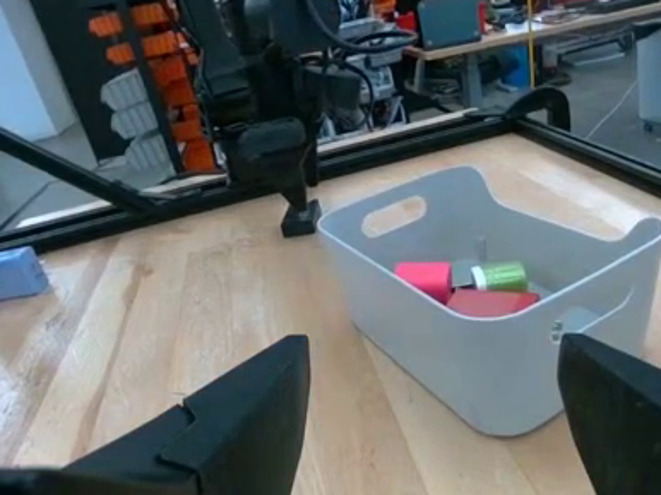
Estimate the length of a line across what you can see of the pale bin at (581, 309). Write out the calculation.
True size ~ 19.3 cm
Opposite edges: (333, 259), (643, 346)
Size in pixels = sqrt((643 - 333)**2 + (346 - 259)**2) = 322 px
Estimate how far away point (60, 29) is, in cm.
357.6
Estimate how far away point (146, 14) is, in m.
2.515
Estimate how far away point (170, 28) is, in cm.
255.9
